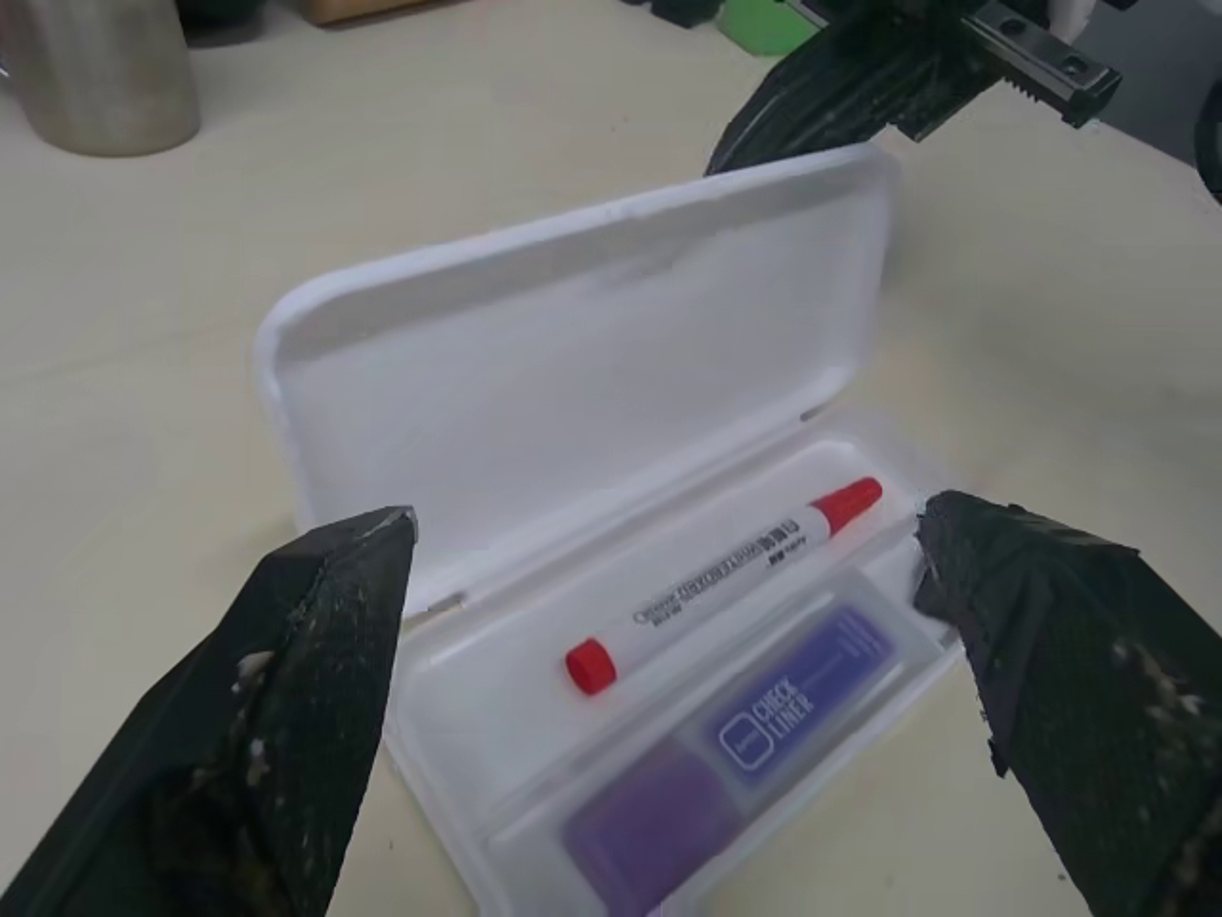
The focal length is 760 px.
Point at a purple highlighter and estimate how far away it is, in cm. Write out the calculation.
Position in the image: (697, 788)
Endpoints: (696, 713), (772, 803)
Span in the image = √((772 − 696)² + (803 − 713)²) = 118 px
Real span ≈ 2.9 cm
Depth = focal length × real span ÷ span in the image = 760 × 2.9 ÷ 118 = 18.7 cm
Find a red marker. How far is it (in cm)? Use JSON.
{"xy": [600, 660], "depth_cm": 20.5}
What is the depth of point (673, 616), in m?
0.217
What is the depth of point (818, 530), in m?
0.244
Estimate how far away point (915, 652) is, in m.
0.225
